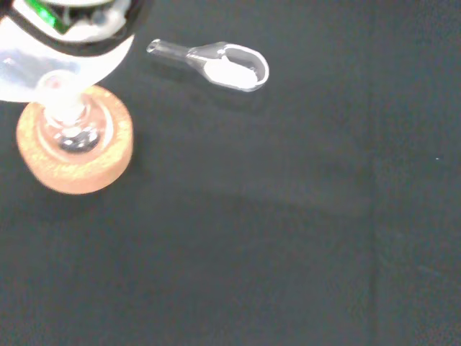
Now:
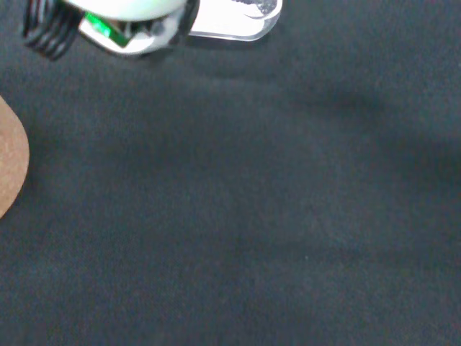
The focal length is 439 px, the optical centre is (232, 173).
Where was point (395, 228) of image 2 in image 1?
[311, 196]
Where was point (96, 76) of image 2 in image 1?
[163, 102]
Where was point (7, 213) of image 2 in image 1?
[121, 173]
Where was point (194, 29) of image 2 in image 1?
[217, 81]
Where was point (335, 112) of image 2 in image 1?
[288, 136]
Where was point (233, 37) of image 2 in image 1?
[238, 88]
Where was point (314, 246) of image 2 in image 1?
[274, 201]
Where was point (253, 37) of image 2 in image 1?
[250, 89]
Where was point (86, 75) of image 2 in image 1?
[157, 100]
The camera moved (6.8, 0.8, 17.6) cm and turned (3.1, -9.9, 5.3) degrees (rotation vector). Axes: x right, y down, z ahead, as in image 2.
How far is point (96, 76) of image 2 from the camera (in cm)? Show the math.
In image 1: (163, 102)
Lens distortion: small
Corrected for the turn = (163, 102) rotated by (-3.1, 9.9, -5.3) degrees = (235, 130)
Parallax in x = 235 - 96 = 139 px
Pixels from centre = 235 - 232 = 3 px
Depth = (focal length × move right - pixels from centre × move ahead) / parallax = (439 × 6.8 - 3 × 17.6) / 139 = (2985.2 - 52.8) / 139 = 2932.4 / 139 = 21.1 cm
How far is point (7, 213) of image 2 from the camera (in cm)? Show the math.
In image 1: (121, 173)
Lens distortion: small
Corrected for the turn = (121, 173) rotated by (-3.1, 9.9, -5.3) degrees = (200, 203)
Parallax in x = 200 - 7 = 193 px
Pixels from centre = 200 - 232 = -32 px
Depth = (focal length × move right - pixels from centre × move ahead) / parallax = (439 × 6.8 - (-32) × 17.6) / 193 = (2985.2 - (-563.2)) / 193 = 3548.4 / 193 = 18.4 cm
